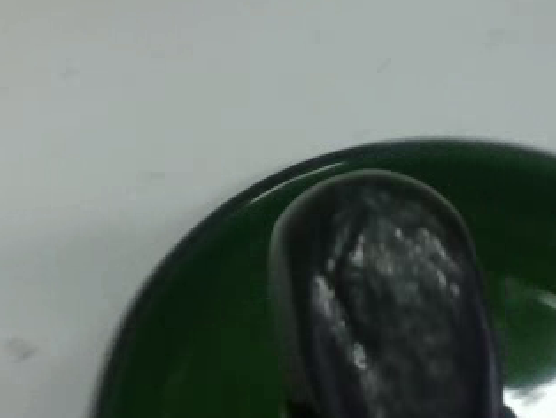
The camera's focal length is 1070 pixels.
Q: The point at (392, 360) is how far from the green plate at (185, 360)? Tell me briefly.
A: Roughly 0.205 m.
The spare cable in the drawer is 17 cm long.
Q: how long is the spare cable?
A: The spare cable is 17 cm long.
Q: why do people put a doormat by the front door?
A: So people can wipe the dirt off their shoes before coming in.
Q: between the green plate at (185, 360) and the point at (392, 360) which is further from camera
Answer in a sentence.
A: I think the green plate.
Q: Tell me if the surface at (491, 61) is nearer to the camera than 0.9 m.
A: yes
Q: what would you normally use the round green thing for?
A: holding or serving food
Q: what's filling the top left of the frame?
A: a plain pale surface
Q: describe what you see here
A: A blurry close-up of a dark, shiny, rounded object over a round green dish on a pale surface.
